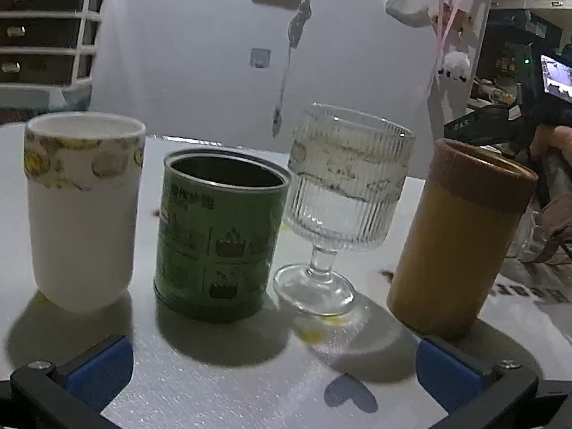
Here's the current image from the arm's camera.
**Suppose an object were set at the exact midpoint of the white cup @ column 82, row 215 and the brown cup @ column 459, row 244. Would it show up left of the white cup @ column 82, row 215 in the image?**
No

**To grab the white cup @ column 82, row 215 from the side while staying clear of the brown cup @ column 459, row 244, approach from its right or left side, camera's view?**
Left

